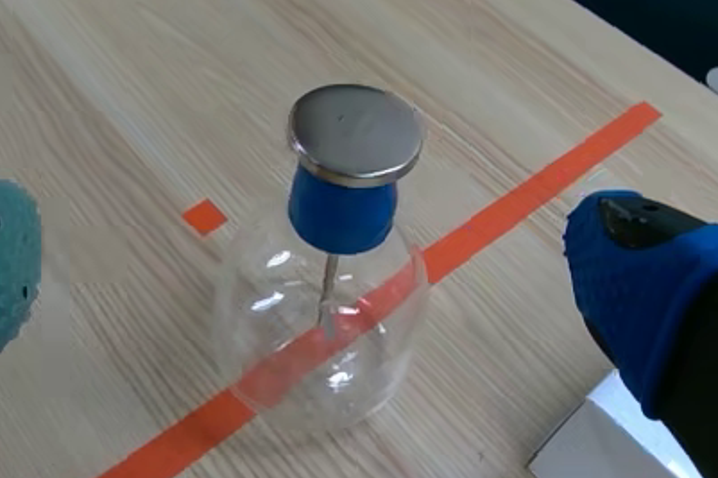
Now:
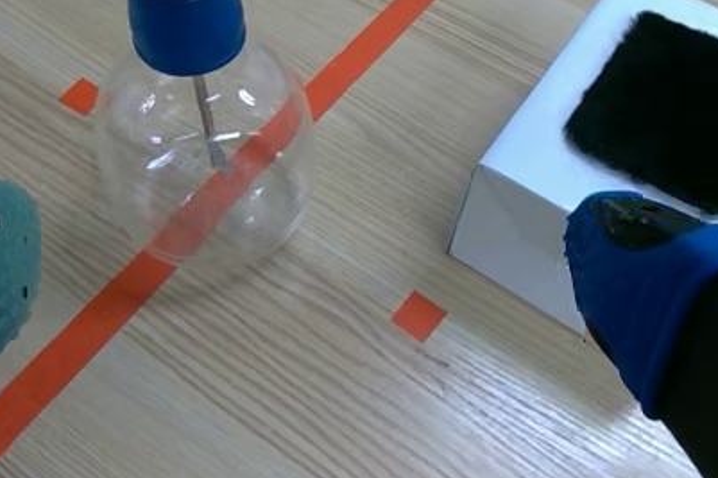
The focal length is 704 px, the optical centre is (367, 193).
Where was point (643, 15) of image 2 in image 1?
out of view
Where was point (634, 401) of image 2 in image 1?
out of view
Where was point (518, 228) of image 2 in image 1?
[612, 470]
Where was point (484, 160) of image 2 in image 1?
[593, 394]
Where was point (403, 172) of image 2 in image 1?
[495, 368]
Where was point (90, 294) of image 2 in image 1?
[168, 421]
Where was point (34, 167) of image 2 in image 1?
[145, 277]
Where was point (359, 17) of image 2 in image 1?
[478, 198]
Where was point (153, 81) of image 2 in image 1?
[295, 248]
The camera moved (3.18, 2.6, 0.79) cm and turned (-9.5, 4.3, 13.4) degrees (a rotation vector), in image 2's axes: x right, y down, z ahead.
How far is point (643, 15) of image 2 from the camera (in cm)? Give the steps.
In image 1: out of view, so can't triangulate
Depth: about 32.6 cm
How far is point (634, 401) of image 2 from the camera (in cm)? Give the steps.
In image 1: out of view, so can't triangulate
Depth: about 31.0 cm
